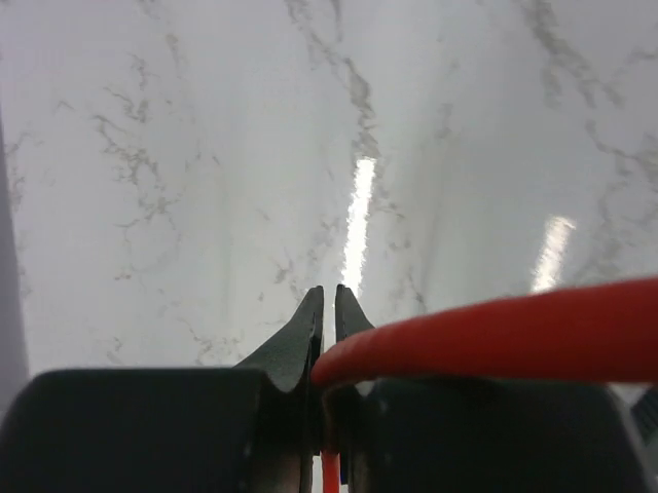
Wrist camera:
Judge whether point <102, 286> lies more than 50 cm away from the camera. Write 1 for yes and 0 for no.
Answer: 0
From the camera, how far is point <98, 375>?
Answer: 3.4 cm
Which is at a greater distance from the camera, point <102, 174> or point <416, 155>?
Answer: point <102, 174>
What's the depth to point <3, 275>?
Answer: 32.0 cm
Find the distance between point <631, 252> and the camera.
Answer: 20.9 cm
Estimate the camera's range to point <3, 331>.
Answer: 33.7 cm
What's the length of the vector from point <3, 275> to point <102, 286>?
Answer: 9.5 cm
How far are point <3, 331> and point <98, 375> from each other?
Answer: 40.3 cm
